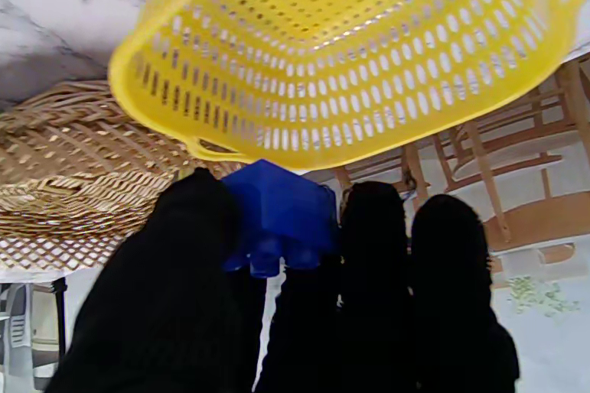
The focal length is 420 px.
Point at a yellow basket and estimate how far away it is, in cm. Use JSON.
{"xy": [332, 38], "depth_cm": 24.3}
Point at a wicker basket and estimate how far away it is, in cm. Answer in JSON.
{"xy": [43, 218], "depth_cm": 44.9}
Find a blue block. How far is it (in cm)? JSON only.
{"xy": [288, 205], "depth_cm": 12.2}
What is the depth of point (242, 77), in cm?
23.1
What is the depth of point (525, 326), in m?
0.53
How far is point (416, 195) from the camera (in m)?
0.66
